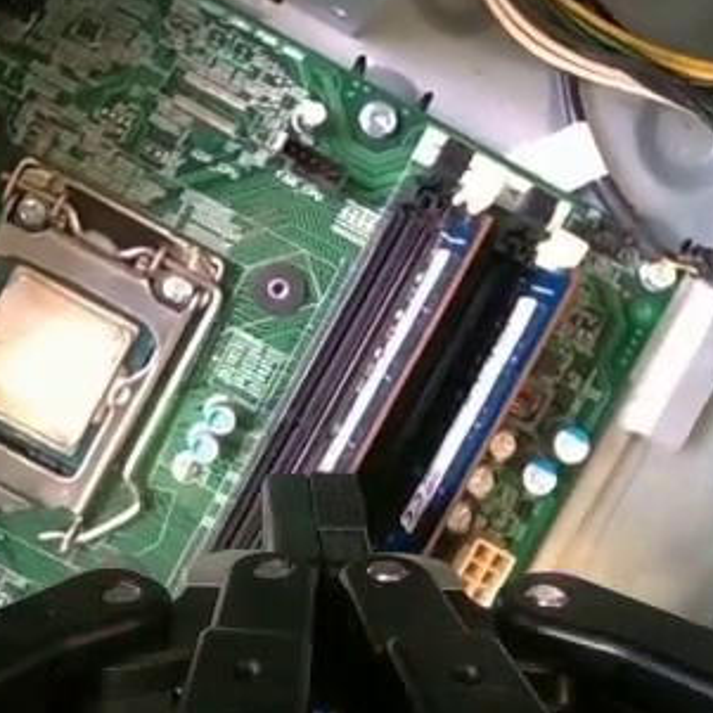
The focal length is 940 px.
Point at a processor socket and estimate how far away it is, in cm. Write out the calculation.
Position in the image: (79, 328)
Edges: (1, 486), (130, 212)
Apparent size = √((130 - 1)² + (486 - 212)²) = 303 px
True size ≈ 6.7 cm
Distance = focal length × true size / apparent size = 940 × 6.7 / 303 = 20.8 cm
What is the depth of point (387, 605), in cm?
11.1
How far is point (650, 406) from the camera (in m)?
0.219
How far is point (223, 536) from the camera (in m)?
0.205
